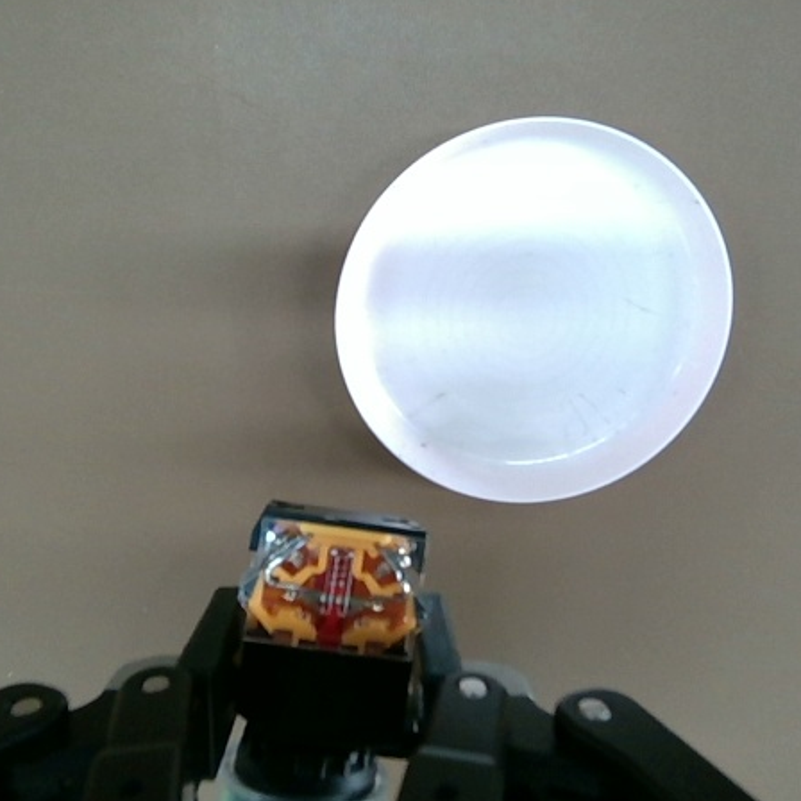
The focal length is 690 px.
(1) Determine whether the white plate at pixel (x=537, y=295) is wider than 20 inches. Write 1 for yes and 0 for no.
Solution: 0
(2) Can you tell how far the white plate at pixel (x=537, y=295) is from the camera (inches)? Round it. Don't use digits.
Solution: thirteen inches
